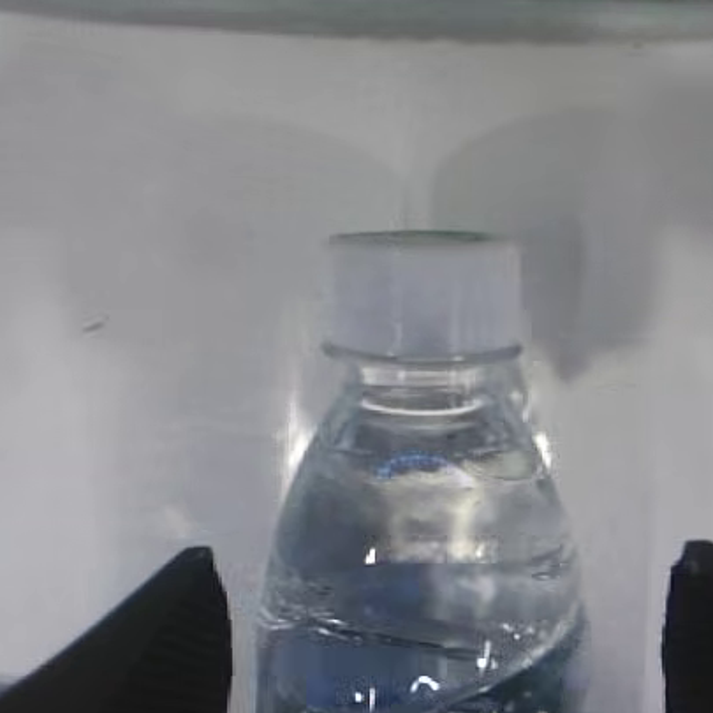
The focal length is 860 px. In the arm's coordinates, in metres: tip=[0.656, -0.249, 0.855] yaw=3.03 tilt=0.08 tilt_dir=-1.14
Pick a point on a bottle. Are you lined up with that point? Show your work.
Bottle: at (421, 597)
Spot straight below the gripper: (444, 519)
Offset right in the image ≈ -0.004 m
Offset up in the image ≈ -0.011 m
Image right, in the arm's axes = (cos(yaw), sin(yaw)) = (cos(3.03), sin(3.03)) = (-0.994, 0.111)
Image up, in the arm's axes = (-sin(yaw), cos(yaw)) = (-0.111, -0.994)
Move = offset right × image right + offset up × image up = -0.004 × (-0.994, 0.111) + (-0.011) × (-0.111, -0.994) = (0.005, 0.010) m
Goal = tip + move = (0.656, -0.249) + (0.005, 0.010) = (0.661, -0.239) m
Length of the move = √(0.005² + 0.010²) = 0.011 m
Lined up (within 0.02 m)? 0.011 < 0.02, so yes
